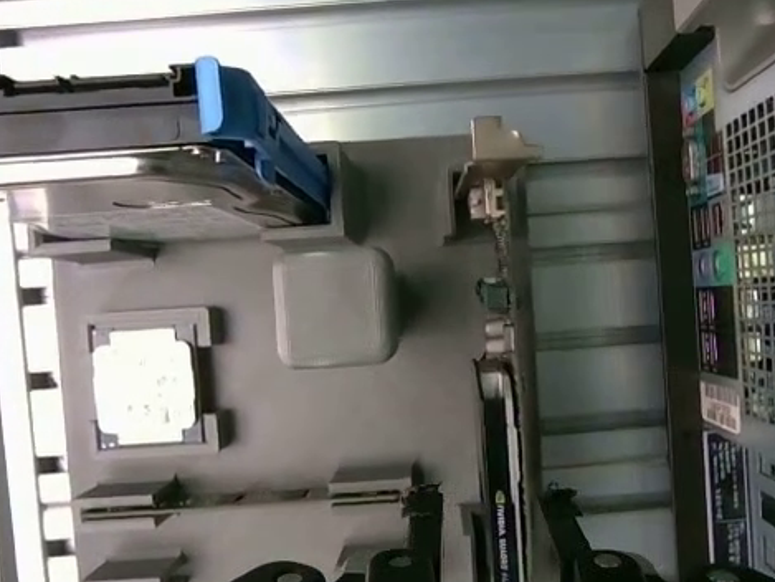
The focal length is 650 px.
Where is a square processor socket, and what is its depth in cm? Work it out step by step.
Location: (149, 354)
Endpoints: (148, 311), (158, 453)
Apparent size = √((158 - 148)² + (453 - 311)²) = 142 px
True size ≈ 6.2 cm
Depth = focal length · true size / apparent size = 650 · 6.2 / 142 = 28.4 cm
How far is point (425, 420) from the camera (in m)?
0.296
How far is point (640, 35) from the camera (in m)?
0.294
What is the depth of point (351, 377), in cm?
29.5
